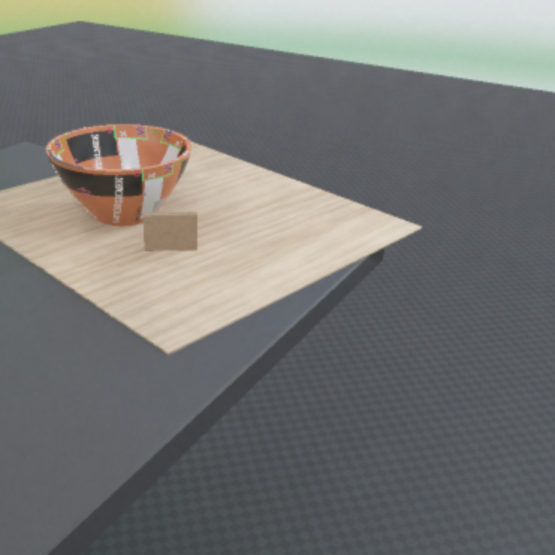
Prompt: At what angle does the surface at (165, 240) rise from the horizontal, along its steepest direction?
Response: About 90°

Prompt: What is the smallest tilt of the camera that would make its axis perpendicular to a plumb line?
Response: About 29°

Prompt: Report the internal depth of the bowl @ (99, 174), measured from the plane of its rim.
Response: About 7.2 cm

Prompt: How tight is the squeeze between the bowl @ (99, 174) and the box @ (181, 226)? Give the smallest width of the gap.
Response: About 2.6 cm

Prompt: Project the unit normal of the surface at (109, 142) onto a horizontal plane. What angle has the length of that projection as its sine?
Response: About 68°

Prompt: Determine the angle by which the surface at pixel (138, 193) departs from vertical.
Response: About 27°

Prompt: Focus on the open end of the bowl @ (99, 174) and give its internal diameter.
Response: About 14.1 cm

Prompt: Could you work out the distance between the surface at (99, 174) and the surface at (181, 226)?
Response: About 9.2 cm

